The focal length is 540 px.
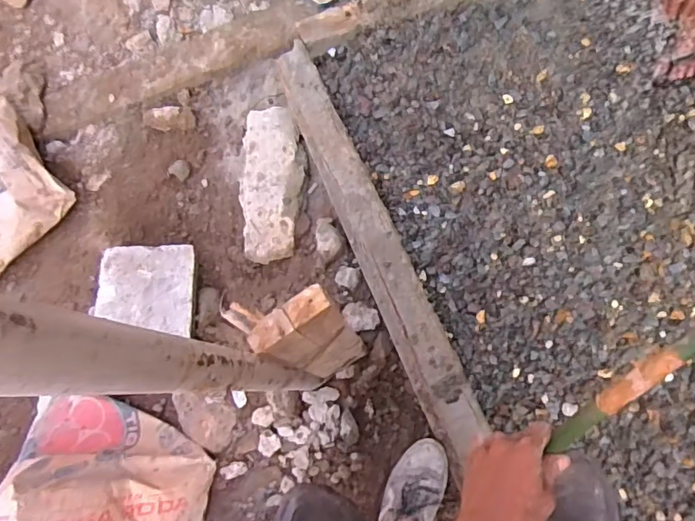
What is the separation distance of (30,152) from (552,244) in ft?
3.86

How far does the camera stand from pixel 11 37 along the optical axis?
142.5 cm

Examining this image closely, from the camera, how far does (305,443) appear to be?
3.672 feet

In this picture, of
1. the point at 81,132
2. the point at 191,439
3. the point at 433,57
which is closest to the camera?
the point at 191,439

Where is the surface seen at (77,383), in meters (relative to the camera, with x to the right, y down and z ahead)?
(-0.145, 0.066, 0.309)

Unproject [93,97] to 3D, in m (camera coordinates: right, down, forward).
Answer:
(-0.671, -0.436, 1.443)

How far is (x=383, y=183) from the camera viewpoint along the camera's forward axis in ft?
3.84

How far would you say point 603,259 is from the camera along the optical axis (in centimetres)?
107.0

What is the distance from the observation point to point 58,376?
0.957 feet

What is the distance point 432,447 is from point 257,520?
374 mm

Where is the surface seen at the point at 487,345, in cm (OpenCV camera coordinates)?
(28.4, 16.8, 108.0)

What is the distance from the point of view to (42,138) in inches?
52.65

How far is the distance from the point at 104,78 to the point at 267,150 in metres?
0.47

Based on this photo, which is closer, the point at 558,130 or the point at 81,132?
the point at 558,130

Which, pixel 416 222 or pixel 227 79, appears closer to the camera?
pixel 416 222

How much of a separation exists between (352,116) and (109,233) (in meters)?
0.64

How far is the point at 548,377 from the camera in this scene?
1.04m

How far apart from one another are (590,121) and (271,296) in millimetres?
838

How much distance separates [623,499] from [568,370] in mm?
235

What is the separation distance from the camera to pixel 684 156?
43.32 inches

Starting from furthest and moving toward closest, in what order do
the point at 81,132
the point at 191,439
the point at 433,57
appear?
the point at 81,132 > the point at 433,57 > the point at 191,439

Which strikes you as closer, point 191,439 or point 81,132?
point 191,439

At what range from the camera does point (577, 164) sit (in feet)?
3.66
